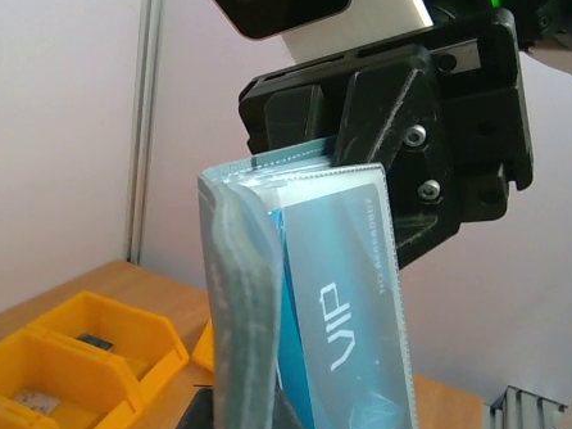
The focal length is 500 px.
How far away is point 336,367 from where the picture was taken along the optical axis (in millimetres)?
119

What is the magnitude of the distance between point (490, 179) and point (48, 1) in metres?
0.702

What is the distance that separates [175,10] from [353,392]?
865 millimetres

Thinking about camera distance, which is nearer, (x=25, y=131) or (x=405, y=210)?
(x=405, y=210)

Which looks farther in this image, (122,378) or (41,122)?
(41,122)

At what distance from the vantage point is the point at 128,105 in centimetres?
89.7

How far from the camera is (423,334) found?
83.8 cm

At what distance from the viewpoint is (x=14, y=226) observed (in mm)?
723

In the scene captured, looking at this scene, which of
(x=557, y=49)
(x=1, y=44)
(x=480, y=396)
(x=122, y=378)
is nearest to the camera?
(x=557, y=49)

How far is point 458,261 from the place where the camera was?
79.5 cm

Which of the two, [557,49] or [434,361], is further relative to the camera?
[434,361]

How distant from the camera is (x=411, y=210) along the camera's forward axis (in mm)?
178

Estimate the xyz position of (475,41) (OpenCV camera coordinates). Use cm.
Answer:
(5.9, -5.4, 16.7)

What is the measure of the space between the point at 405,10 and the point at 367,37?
0.015 m

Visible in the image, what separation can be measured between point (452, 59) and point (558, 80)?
617 mm

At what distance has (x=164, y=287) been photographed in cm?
91.5

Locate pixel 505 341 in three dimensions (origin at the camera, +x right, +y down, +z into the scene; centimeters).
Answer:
(33.7, 19.5, 79.7)

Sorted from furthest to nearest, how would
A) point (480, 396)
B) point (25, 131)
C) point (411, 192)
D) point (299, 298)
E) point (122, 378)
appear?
point (480, 396)
point (25, 131)
point (122, 378)
point (411, 192)
point (299, 298)

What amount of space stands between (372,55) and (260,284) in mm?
125

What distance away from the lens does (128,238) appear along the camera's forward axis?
99.5cm

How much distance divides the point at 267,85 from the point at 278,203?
0.308 ft

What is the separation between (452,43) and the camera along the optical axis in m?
0.171

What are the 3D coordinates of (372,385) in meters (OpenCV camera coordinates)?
(0.022, 0.043, 0.128)
